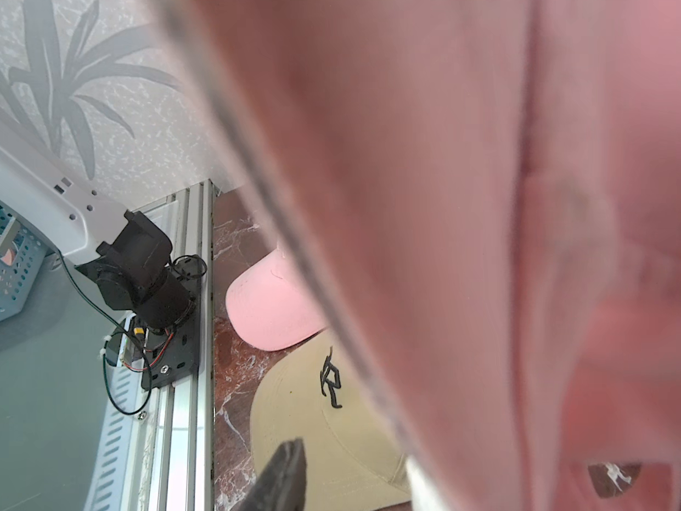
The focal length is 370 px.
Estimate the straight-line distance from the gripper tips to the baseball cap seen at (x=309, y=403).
Estimated at 29.6cm.
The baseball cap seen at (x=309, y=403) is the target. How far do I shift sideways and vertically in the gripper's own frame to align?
It's 5.8cm to the left and 20.9cm down in the gripper's frame.
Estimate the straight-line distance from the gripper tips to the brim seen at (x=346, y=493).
Estimated at 27.7cm.
